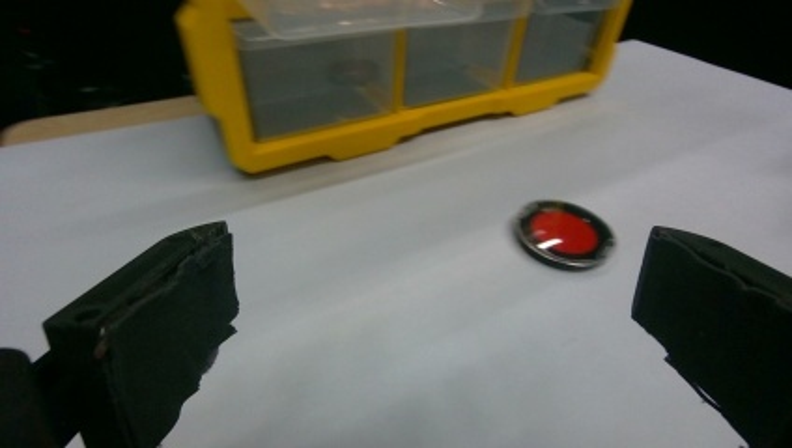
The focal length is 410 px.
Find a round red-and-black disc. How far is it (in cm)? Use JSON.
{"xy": [565, 238], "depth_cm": 25.4}
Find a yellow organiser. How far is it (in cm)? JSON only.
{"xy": [331, 84], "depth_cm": 29.0}
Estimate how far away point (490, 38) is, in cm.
34.1
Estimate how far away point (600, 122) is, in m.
0.399
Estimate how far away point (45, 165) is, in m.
0.300
